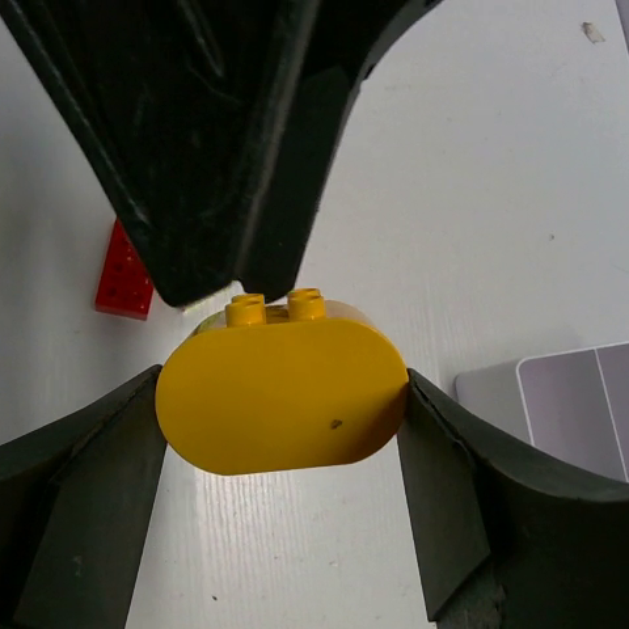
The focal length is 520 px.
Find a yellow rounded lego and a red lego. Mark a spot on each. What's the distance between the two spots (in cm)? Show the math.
Yellow rounded lego: at (295, 385), depth ≈ 12.7 cm
Red lego: at (126, 288), depth ≈ 31.0 cm
Gap in the image plane ≈ 11.2 cm
Depth gap = 31.0 − 12.7 = 18.3 cm
Total distance = √(gap in the image plane² + depth gap²) = √(11.2² + 18.3²) = 21.5 cm
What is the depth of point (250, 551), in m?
0.32
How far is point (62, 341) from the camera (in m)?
0.31
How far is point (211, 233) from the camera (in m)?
0.08
